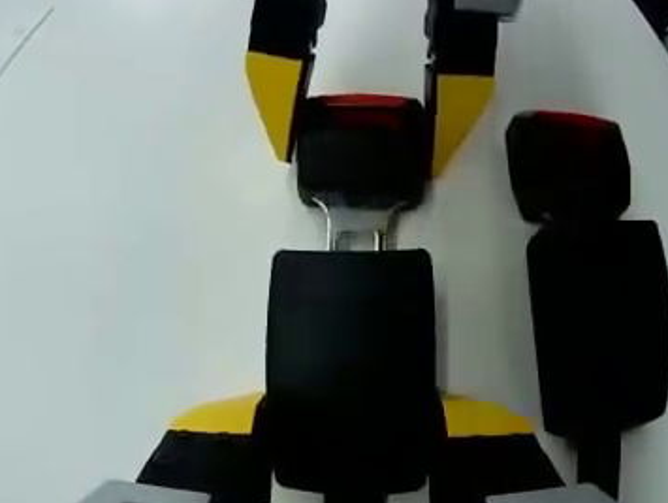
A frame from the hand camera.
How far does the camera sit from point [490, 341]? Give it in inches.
5.4

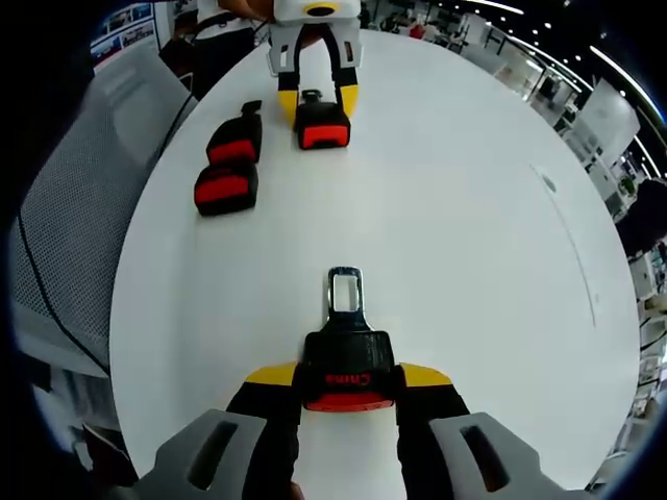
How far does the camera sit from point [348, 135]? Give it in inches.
7.8

